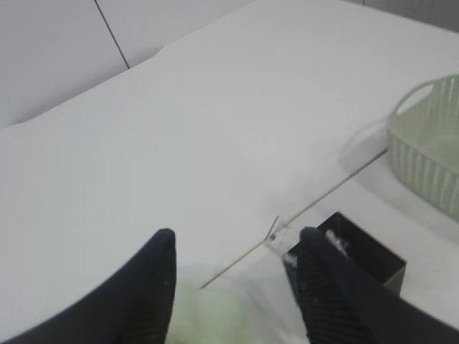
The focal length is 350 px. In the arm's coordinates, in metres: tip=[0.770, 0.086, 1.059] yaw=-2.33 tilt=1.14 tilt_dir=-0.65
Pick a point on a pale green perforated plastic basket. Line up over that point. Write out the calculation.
Pale green perforated plastic basket: pixel (423, 130)
Where the gripper would land: below the picture
Error right in the picture ≈ 0.200 m
Error up in the picture ≈ 0.298 m
Picture right, in the arm's axes = (cos(yaw), sin(yaw)) = (cos(-2.33), sin(-2.33)) = (-0.688, -0.725)
Picture up, in the arm's axes = (-sin(yaw), cos(yaw)) = (0.725, -0.688)
Move = error right × picture right + error up × picture up = 0.200 × (-0.688, -0.725) + 0.298 × (0.725, -0.688) = (0.078, -0.350) m
New position = tip + move = (0.770, 0.086) + (0.078, -0.350) = (0.848, -0.264) m
Distance to move = √(0.078² + (-0.350)²) = 0.359 m
Already lined up (within 0.02 m)? 0.359 ≥ 0.02, so no
